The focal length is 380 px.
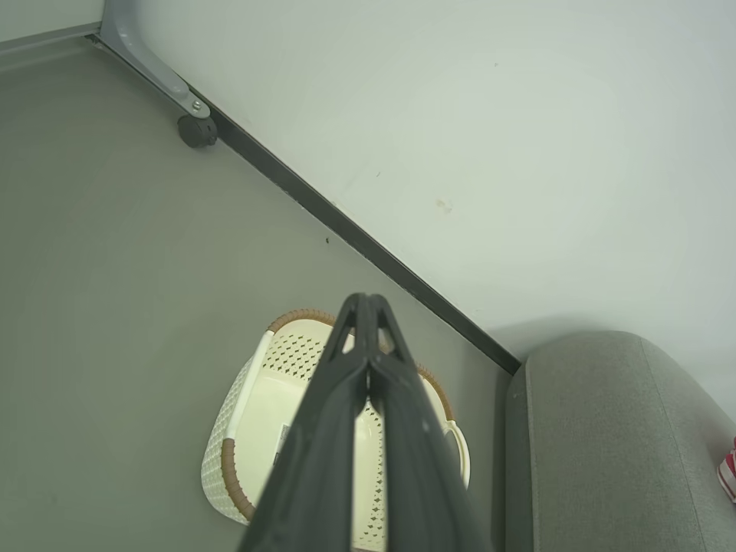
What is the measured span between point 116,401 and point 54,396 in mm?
62

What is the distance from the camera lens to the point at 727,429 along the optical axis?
613 millimetres

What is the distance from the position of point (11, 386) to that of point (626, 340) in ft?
3.024

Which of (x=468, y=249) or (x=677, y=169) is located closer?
(x=677, y=169)

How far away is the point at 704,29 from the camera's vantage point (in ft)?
1.496

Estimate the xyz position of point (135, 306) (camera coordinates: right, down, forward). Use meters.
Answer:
(-0.307, 0.040, 0.482)

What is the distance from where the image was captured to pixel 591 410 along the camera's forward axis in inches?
24.52

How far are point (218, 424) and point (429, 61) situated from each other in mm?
584

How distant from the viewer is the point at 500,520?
0.673m

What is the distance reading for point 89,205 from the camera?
511mm

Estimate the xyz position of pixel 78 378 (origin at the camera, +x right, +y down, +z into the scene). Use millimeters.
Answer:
(-330, 116, 405)

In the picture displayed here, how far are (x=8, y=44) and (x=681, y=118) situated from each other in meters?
0.943

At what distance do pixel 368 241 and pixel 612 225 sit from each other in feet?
1.470

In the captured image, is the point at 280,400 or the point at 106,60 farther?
the point at 106,60

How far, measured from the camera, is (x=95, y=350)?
429 mm

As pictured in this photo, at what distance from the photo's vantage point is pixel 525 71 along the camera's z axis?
54.4 centimetres

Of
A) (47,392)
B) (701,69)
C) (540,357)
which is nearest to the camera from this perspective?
(47,392)

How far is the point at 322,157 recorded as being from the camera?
707mm

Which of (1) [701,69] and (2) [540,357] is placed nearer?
(1) [701,69]

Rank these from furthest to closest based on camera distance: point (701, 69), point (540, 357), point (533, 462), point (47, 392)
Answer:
point (540, 357) → point (533, 462) → point (701, 69) → point (47, 392)

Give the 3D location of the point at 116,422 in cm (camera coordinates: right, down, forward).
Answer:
(-28.8, 16.8, 40.6)

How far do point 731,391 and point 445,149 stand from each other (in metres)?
0.831

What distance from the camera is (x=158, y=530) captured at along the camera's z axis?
14.92 inches
